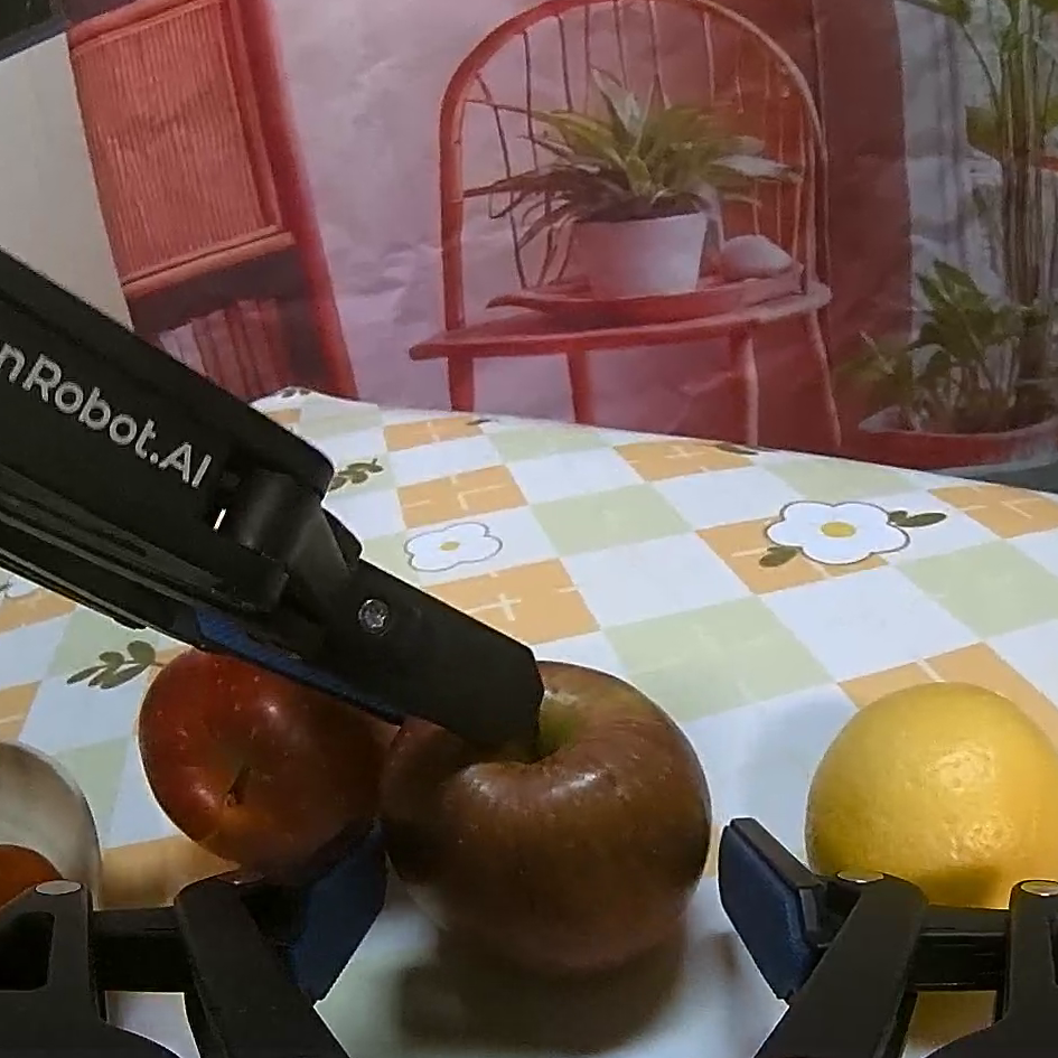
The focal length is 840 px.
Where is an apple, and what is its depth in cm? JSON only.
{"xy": [564, 855], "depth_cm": 12.1}
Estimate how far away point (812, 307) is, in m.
0.844
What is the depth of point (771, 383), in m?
0.883
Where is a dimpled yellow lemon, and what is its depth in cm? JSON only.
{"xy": [943, 789], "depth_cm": 13.3}
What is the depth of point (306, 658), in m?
0.119
